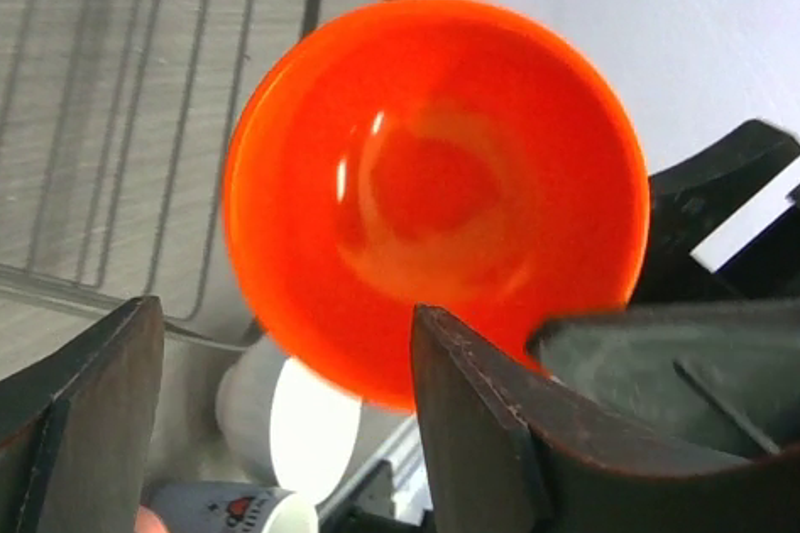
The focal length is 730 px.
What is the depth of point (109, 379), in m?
0.105
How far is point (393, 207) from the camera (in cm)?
21.9
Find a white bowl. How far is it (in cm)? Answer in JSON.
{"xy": [288, 418], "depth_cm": 45.3}
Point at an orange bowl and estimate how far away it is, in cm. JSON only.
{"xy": [437, 185], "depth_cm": 21.5}
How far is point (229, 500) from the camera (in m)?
0.407
